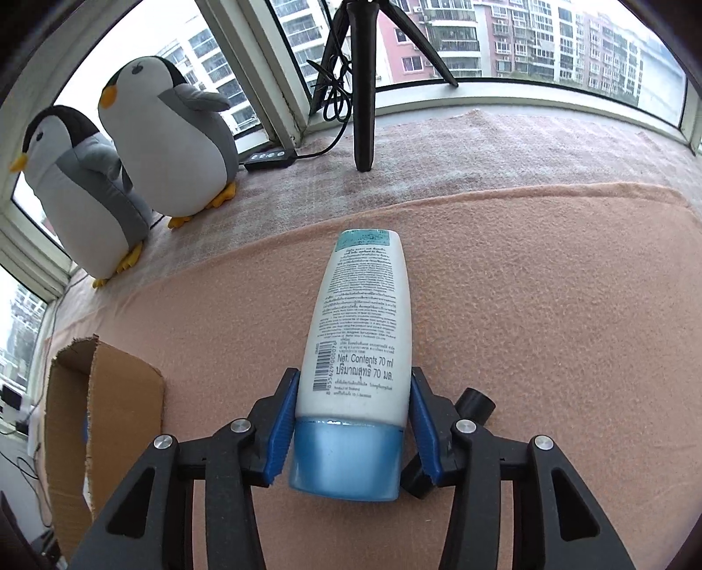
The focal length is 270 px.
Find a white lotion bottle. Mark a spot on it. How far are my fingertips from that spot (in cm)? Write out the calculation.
Where the fingertips would meet: at (354, 379), depth ≈ 12.9 cm
White lotion bottle: at (356, 363), depth ≈ 9.6 cm
Ahead = object depth − fingertip depth = 9.6 − 12.9 = -3.3 cm
Right of the fingertips ≈ 0.1 cm
Down from the fingertips ≈ -1.6 cm
Distance = √(ahead² + right² + down²) = √((-3.3)² + 0.1² + (-1.6)²) = 3.7 cm
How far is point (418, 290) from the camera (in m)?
0.145
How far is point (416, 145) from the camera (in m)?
0.216
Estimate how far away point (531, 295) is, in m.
0.125
